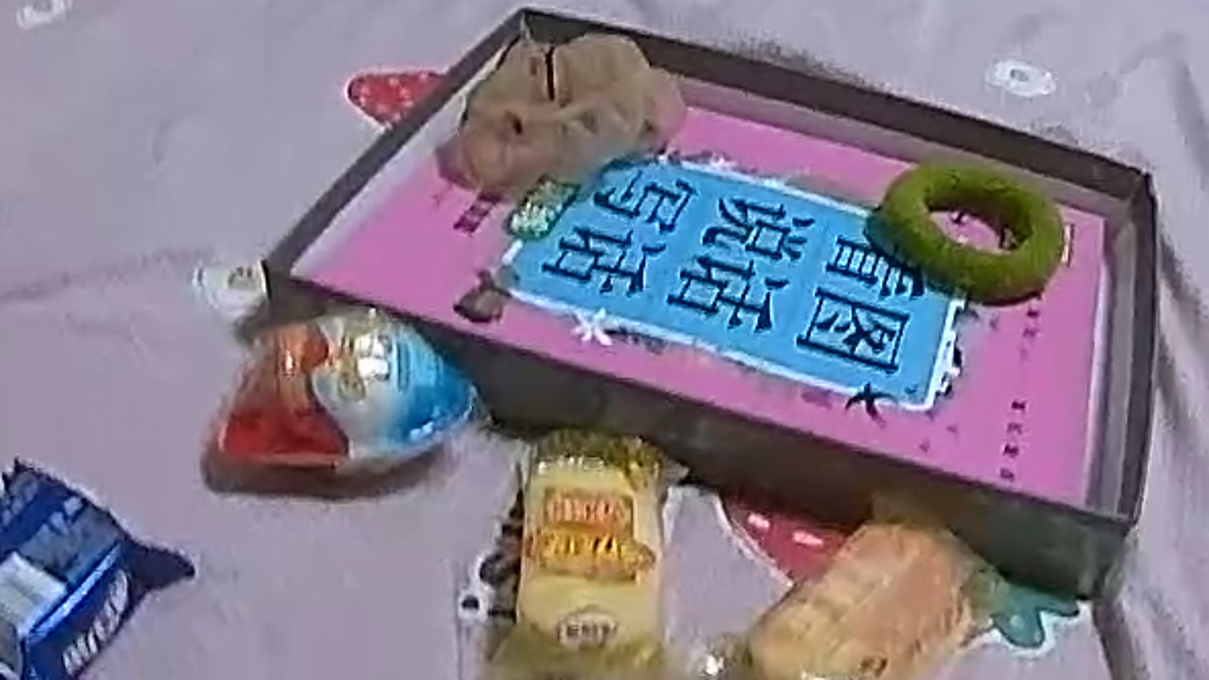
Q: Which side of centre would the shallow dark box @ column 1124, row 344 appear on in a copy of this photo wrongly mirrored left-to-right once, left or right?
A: left
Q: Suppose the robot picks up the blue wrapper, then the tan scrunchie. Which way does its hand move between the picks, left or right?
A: right
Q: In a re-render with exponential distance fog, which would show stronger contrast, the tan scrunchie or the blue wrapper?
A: the blue wrapper
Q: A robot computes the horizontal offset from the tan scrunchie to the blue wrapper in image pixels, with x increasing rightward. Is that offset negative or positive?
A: negative
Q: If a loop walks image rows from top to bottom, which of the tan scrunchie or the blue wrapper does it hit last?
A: the blue wrapper
